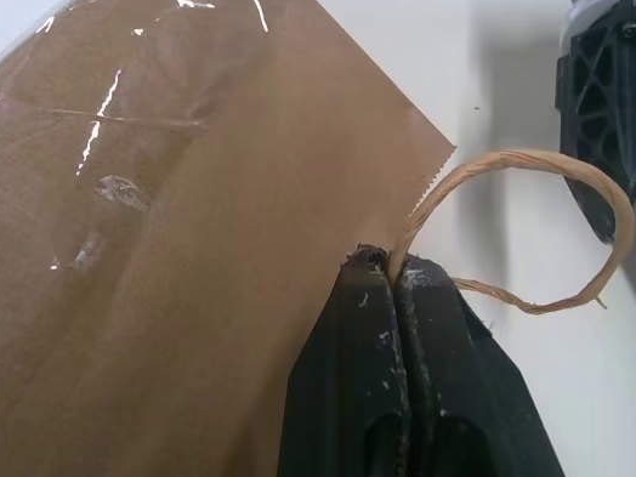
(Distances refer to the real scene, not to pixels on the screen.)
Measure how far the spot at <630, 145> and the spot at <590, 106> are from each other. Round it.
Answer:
~1 inch
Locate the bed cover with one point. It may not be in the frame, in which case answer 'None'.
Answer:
None
